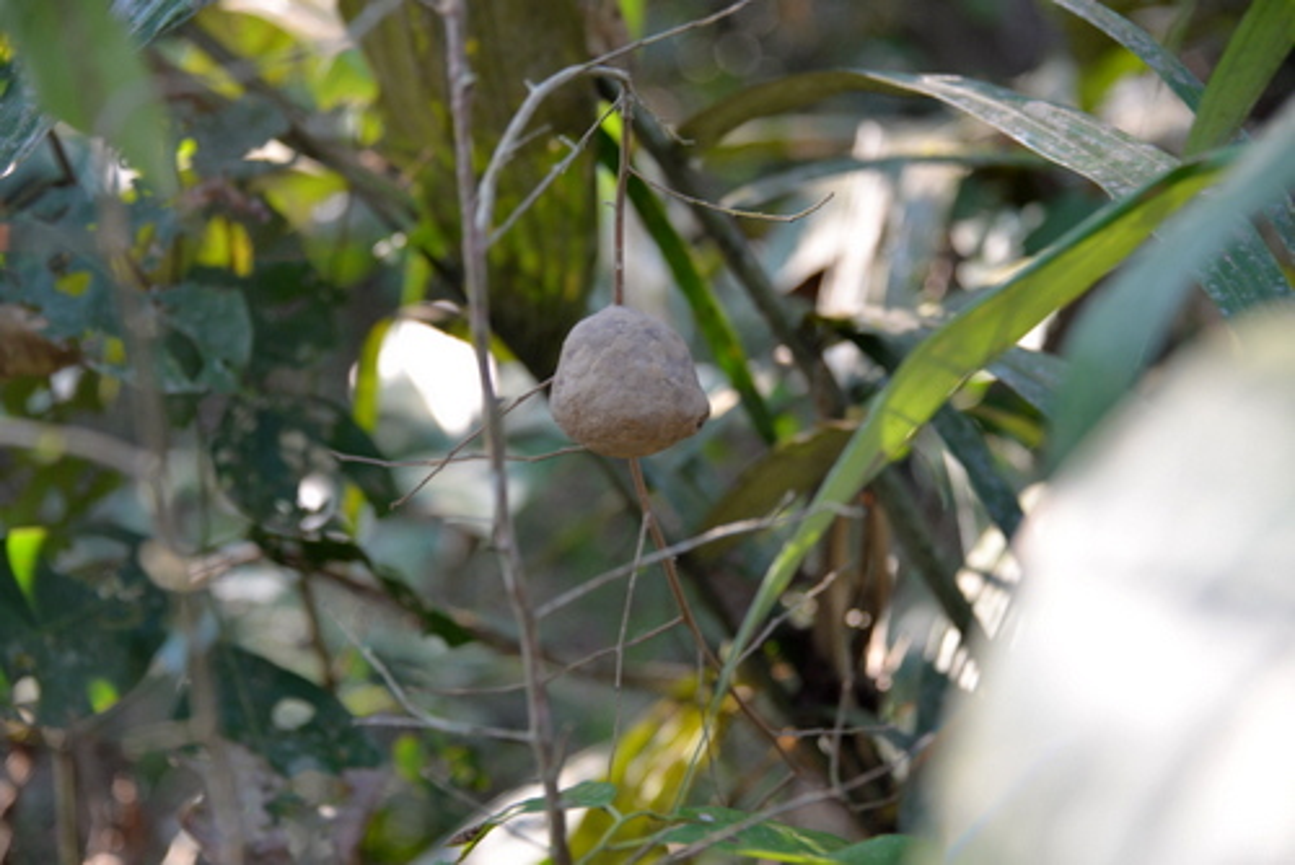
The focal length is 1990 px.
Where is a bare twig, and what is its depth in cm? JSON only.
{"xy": [622, 198], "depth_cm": 44.3}
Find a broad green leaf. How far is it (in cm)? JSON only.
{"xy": [972, 358], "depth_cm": 39.8}
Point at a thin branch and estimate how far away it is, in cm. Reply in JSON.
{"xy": [666, 555], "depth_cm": 42.0}
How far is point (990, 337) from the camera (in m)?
0.40
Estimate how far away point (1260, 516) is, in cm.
30.2
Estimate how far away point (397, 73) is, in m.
0.61
